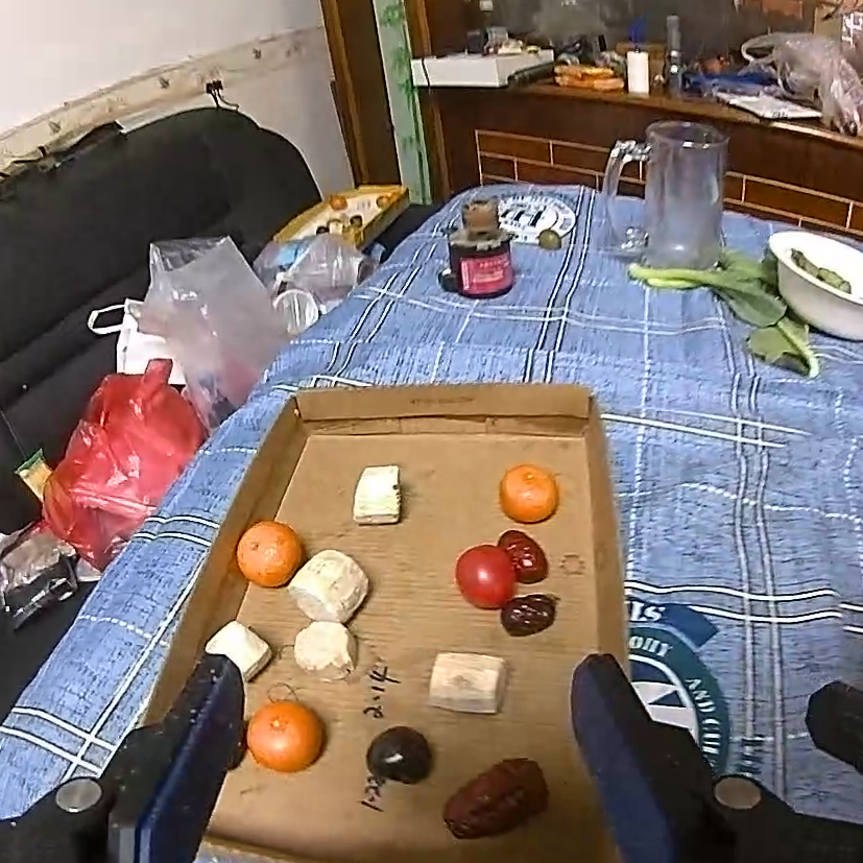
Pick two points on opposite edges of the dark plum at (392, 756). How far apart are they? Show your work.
Actual size ≈ 2.8 cm
Opposite edges: (366, 760), (432, 751)
Size in pixels = sqrt((432 - 366)^2 + (760 - 751)^2) = 67 px
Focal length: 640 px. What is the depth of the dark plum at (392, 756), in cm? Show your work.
Distance from the camera = focal length * actual size / size in pixels = 640 * 2.8 / 67 = 26.7 cm
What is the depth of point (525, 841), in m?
0.237
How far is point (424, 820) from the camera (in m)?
0.249
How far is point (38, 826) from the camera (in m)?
0.065
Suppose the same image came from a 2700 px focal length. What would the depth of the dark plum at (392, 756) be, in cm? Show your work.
Distance from the camera = focal length * actual size / size in pixels = 2700 * 2.8 / 67 = 112.8 cm
